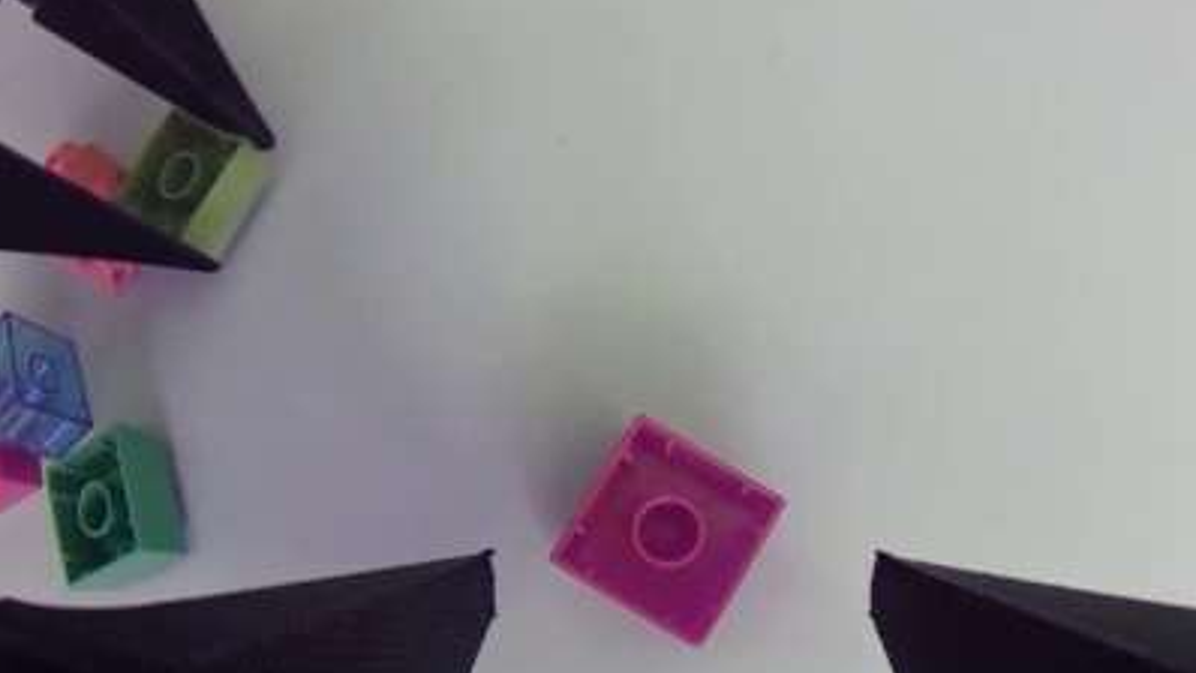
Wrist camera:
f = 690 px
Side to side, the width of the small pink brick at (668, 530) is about 3.1 cm.
